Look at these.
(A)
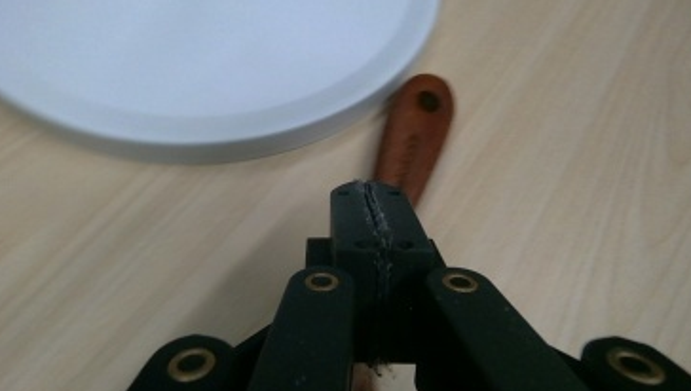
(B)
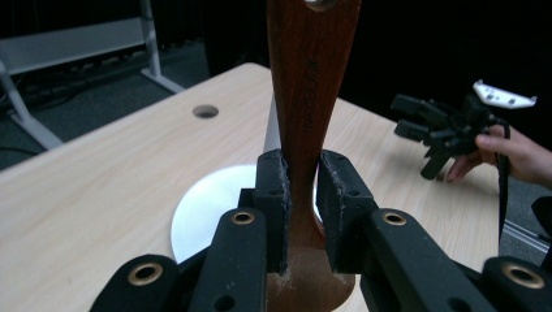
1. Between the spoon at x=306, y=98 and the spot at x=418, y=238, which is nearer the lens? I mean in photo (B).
The nearer one is the spot at x=418, y=238.
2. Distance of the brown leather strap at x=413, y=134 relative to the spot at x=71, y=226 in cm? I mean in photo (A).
About 11.9 cm apart.
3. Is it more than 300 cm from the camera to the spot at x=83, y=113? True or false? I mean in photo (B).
false
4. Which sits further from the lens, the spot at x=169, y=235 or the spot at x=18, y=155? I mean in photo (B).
Probably the spot at x=18, y=155.
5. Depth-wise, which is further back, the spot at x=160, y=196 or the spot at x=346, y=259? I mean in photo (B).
the spot at x=160, y=196
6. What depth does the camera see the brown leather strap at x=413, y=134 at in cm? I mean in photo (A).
Somewhere near 14.8 cm.
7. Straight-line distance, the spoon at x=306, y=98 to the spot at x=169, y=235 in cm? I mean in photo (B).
Estimated: 30.9 cm.
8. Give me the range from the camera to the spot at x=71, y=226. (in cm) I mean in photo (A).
That's 12.9 cm.
